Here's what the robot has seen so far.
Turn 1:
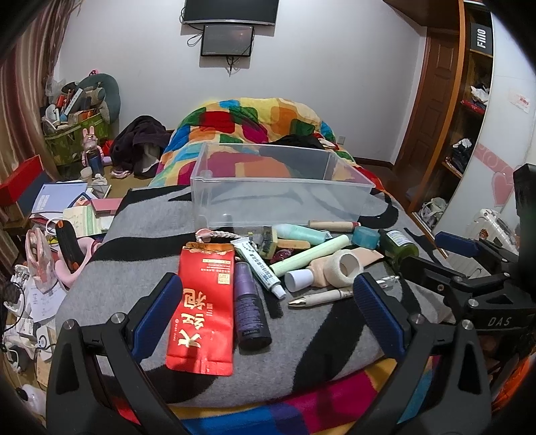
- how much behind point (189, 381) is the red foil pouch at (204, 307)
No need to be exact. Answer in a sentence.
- The red foil pouch at (204, 307) sits deeper in the scene than point (189, 381), by 0.05 metres.
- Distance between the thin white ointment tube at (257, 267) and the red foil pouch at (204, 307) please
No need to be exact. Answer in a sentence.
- The distance separating the thin white ointment tube at (257, 267) and the red foil pouch at (204, 307) is roughly 0.07 metres.
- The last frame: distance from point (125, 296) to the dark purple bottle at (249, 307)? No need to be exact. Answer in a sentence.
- The segment joining point (125, 296) and the dark purple bottle at (249, 307) has a length of 0.13 metres.
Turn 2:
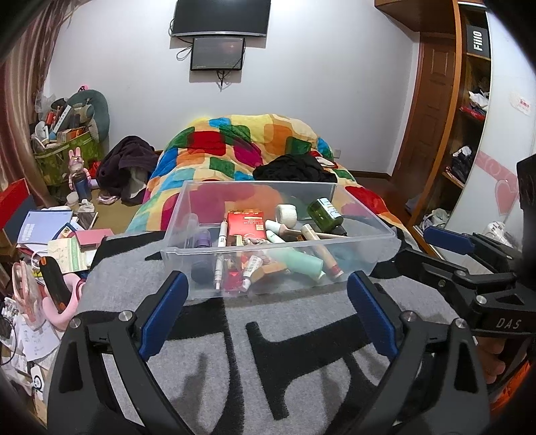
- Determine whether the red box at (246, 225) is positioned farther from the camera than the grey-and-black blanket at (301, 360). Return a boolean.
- True
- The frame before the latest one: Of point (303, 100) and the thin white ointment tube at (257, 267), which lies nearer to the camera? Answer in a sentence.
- The nearer to the camera, of point (303, 100) and the thin white ointment tube at (257, 267), is the thin white ointment tube at (257, 267).
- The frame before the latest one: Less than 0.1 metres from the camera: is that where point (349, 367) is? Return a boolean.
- False
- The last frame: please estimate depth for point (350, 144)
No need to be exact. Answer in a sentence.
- The camera is separated from point (350, 144) by 1.99 metres.
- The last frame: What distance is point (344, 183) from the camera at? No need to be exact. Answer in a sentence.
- In camera coordinates, point (344, 183) has a depth of 0.78 metres.
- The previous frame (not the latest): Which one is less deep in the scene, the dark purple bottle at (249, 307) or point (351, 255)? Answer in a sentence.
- Of the dark purple bottle at (249, 307) and point (351, 255), the one in front from the camera's view is the dark purple bottle at (249, 307).
